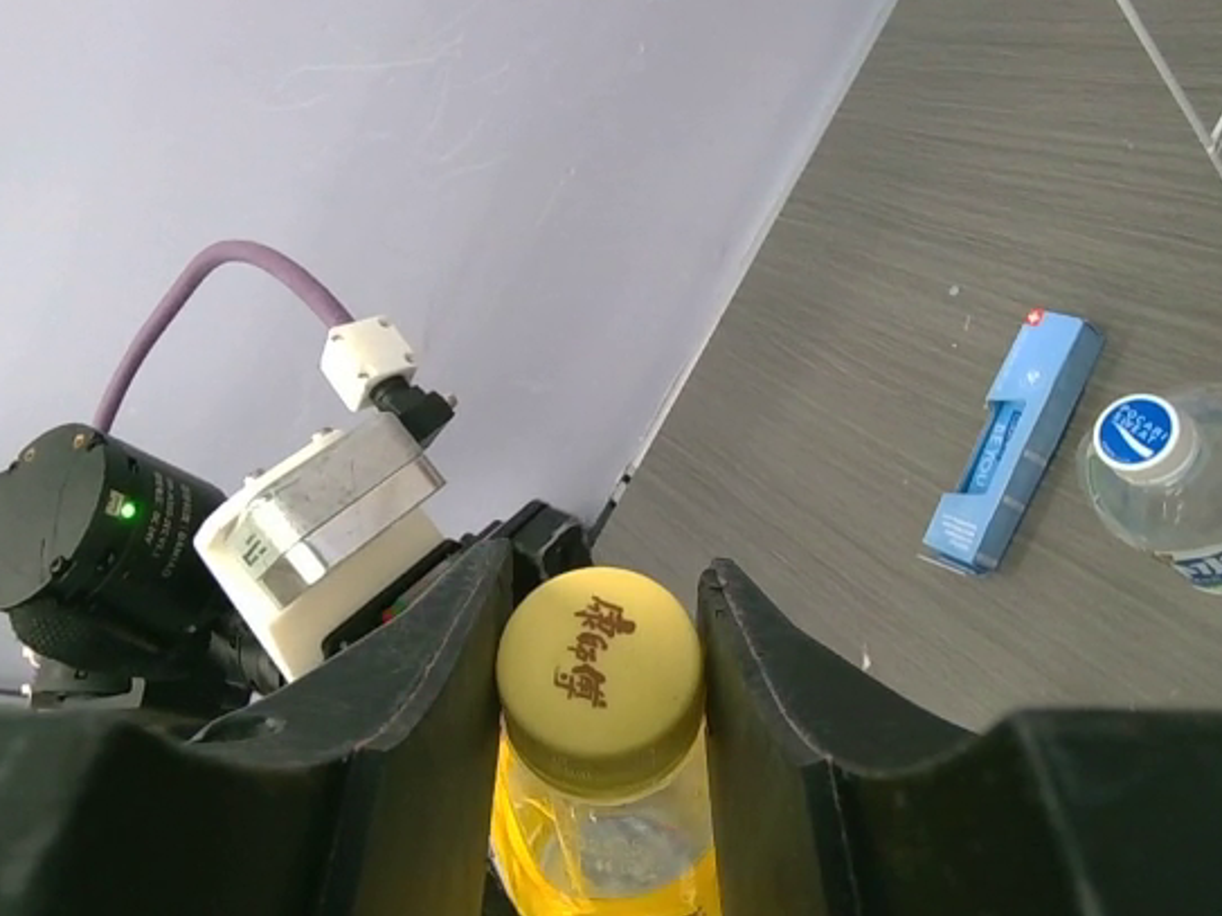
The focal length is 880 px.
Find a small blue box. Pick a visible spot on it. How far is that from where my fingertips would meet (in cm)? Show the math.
Where the fingertips would meet: pixel (603, 571), depth ≈ 14.9 cm
Small blue box: pixel (1049, 365), depth ≈ 52.3 cm
Ahead = object depth - fingertip depth = 52.3 - 14.9 = 37.4 cm
Right of the fingertips ≈ 25.9 cm
Down from the fingertips ≈ -7.7 cm
Distance = sqrt(ahead^2 + right^2 + down^2) = sqrt(37.4^2 + 25.9^2 + (-7.7)^2) = 46.1 cm
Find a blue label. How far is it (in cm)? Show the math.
Pixel: (1135, 430)
Edge pixels: (1135, 397), (1135, 464)
Span in the image = 464 - 397 = 67 px
Physical span ≈ 2.5 cm
Distance = focal length * physical span / span in the image = 880 * 2.5 / 67 = 32.8 cm
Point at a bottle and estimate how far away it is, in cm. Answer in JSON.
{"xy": [1193, 478], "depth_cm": 31.5}
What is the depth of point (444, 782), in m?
0.09
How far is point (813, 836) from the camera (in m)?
0.06
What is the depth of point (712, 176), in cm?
83.1
